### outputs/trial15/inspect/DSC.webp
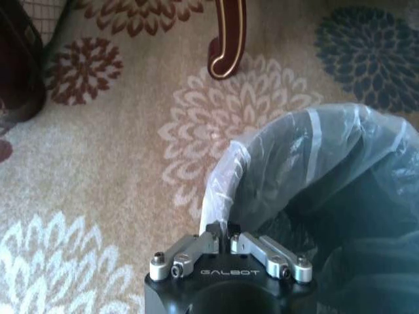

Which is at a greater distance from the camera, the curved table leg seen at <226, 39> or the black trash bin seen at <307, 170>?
the curved table leg
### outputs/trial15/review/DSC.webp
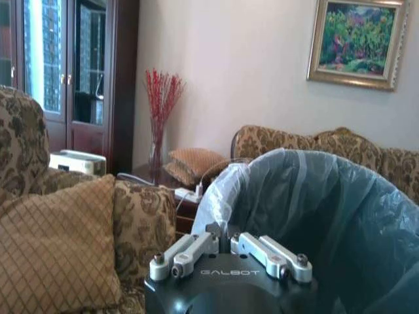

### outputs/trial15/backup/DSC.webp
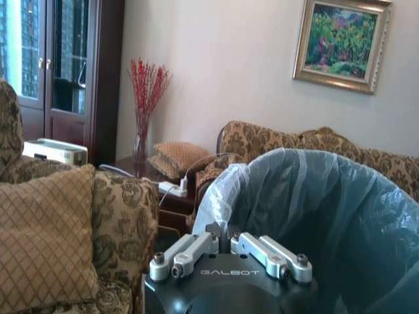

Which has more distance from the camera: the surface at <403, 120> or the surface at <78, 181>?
the surface at <403, 120>
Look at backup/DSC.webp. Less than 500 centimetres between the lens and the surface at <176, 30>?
yes
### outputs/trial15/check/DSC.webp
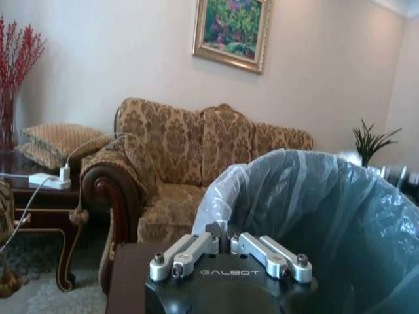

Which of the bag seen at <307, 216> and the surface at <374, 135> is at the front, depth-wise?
the bag seen at <307, 216>
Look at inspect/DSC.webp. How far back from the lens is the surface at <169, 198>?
~49.3 centimetres
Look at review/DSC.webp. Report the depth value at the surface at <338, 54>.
~201.7 centimetres
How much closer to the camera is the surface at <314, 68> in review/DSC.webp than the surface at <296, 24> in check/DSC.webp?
35.6 centimetres
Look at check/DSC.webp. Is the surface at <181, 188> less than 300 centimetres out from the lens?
yes
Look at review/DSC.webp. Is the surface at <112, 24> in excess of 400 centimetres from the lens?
no
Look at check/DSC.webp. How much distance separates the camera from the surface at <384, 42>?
~282.9 centimetres
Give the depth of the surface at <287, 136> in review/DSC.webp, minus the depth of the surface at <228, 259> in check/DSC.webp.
175.5 centimetres
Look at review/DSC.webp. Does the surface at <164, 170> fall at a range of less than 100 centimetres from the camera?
no
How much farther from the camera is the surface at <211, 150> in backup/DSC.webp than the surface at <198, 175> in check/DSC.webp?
29.7 centimetres
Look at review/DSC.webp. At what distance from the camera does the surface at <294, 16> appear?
~204.3 centimetres
